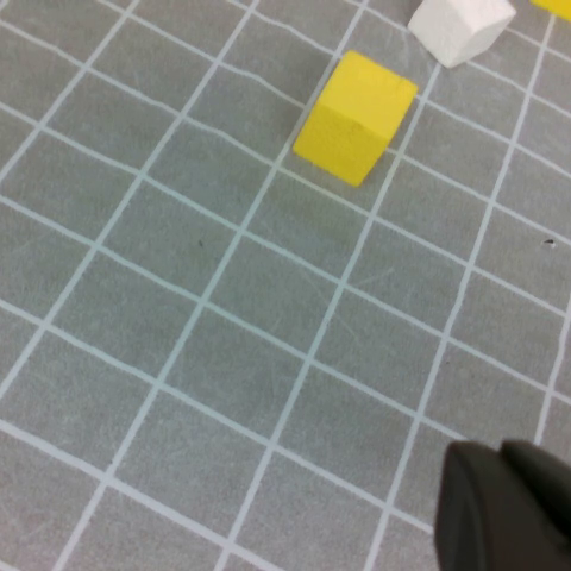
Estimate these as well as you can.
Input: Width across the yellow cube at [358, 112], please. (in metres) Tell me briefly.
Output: A gripper closing on the yellow cube at [358, 112] needs an opening of about 0.034 metres.
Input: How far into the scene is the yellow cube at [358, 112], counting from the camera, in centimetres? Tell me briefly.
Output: The yellow cube at [358, 112] has a depth from the camera of 30.5 centimetres.
